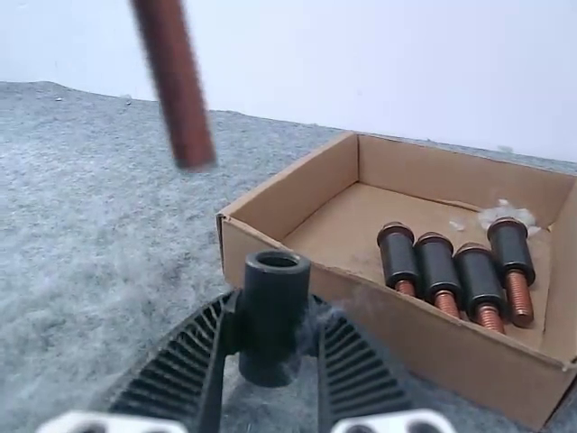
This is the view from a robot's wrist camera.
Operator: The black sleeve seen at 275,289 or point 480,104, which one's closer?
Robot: That would be the black sleeve seen at 275,289.
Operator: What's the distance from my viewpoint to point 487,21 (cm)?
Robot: 32 cm from the camera.
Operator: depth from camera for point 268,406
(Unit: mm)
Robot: Estimated at 158 mm.
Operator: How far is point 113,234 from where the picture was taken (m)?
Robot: The camera is 0.26 m from point 113,234.
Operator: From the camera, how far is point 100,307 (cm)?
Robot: I'd say 20 cm.
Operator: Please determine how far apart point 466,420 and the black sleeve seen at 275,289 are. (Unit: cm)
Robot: Best guess: 10 cm.
